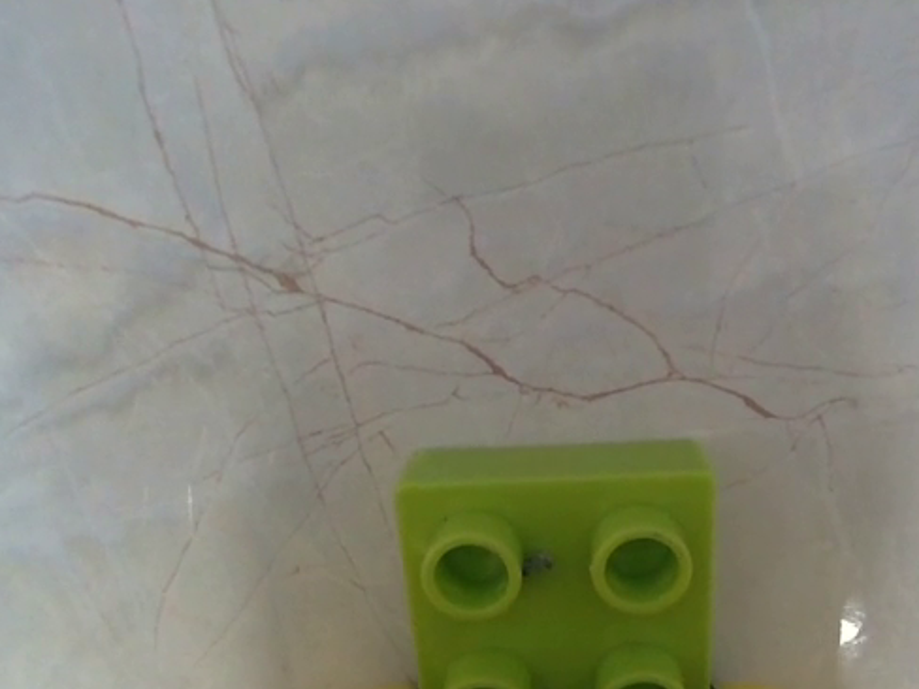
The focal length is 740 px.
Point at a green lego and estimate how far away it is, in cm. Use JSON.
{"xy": [558, 561], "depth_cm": 7.5}
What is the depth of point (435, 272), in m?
0.07
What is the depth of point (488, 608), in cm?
7.3
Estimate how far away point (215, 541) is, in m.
0.08
